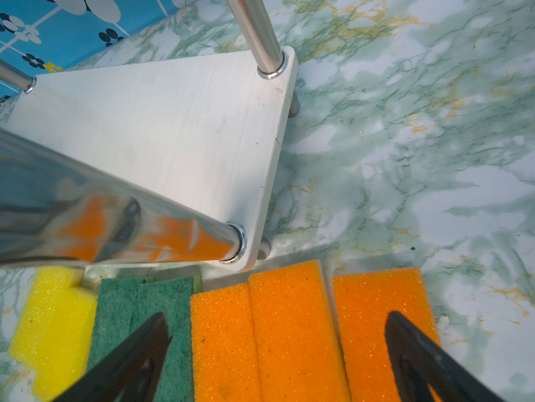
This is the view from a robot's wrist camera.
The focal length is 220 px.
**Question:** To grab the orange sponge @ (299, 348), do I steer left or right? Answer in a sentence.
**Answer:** To bring the tool in line with the orange sponge @ (299, 348), nudge it right.

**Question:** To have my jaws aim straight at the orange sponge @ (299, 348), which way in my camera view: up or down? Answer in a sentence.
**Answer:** To point straight at the orange sponge @ (299, 348), the robot's hand shifts in its camera picture down.

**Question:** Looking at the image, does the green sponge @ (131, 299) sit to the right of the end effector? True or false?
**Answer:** False.

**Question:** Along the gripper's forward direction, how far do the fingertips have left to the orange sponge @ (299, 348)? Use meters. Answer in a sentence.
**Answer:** The approach depth from the fingertips to the orange sponge @ (299, 348) is about 0.049 m.

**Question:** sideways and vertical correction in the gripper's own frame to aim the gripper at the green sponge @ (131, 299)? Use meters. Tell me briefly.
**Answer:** You'd move 0.164 m to the left and 0.130 m down.

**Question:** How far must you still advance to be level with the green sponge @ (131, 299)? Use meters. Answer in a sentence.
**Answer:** In the pointing direction, the distance still to close between the jaws and the green sponge @ (131, 299) is 0.120 m.

